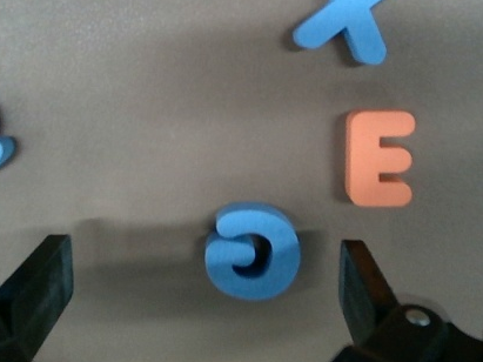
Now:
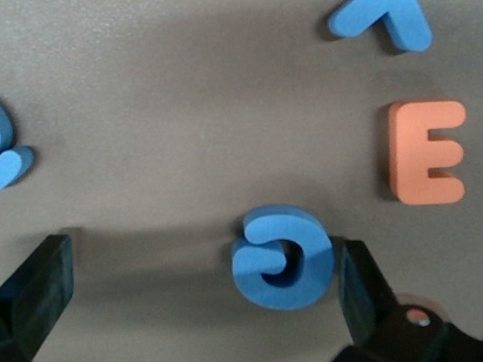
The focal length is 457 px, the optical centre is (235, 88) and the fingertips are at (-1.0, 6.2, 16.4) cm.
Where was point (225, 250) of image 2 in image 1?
[198, 242]
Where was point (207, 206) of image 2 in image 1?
[178, 200]
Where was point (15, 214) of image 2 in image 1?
out of view
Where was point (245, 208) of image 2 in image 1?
[215, 204]
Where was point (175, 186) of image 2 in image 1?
[148, 180]
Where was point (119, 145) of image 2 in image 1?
[95, 139]
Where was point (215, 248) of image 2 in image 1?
[189, 240]
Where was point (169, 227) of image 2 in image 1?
[144, 218]
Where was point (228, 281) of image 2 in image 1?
[201, 271]
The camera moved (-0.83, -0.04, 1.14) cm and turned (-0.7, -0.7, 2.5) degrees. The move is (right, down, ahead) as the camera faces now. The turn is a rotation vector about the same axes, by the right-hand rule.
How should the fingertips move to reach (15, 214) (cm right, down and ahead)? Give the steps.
In image 1: out of view, so can't triangulate
Depth by eye ~ 14.8 cm
Right of the camera = (x - centre x) * depth / focal length = (15 - 235) * 14.8 / 457 = -7.1 cm
Down from the camera = (y - centre y) * depth / focal length = (214 - 88) * 14.8 / 457 = 4.1 cm
From the fingertips = (right, down, depth) - fingertips = (-7.1, 4.1, 14.8) - (-1.0, 6.2, 16.4) = (-6.1, -2.1, -1.6) cm
Between the fingers? no
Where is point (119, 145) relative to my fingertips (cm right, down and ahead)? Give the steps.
In image 1: (95, 139)
Lens distortion: small
Without the rotation = (95, 139) rotated by (0.7, 0.7, -2.5) degrees = (103, 139)
Parallax in x = 103 - 119 = -16 px
Pixels from centre = 103 - 235 = -132 px
Depth = (focal length * move right - pixels from centre * move ahead) / parallax = (457 * (-0.83) - (-132) * 1.14) / (-16) = (-379.31 - (-150.48)) / (-16) = -228.83 / (-16) = 14.3 cm
Right of the camera = (x - centre x) * depth / focal length = (119 - 235) * 14.3 / 457 = -3.6 cm
Down from the camera = (y - centre y) * depth / focal length = (145 - 88) * 14.3 / 457 = 1.8 cm
From the fingertips = (right, down, depth) - fingertips = (-3.6, 1.8, 14.3) - (-1.0, 6.2, 16.4) = (-2.6, -4.4, -2.1) cm
Between the fingers? no
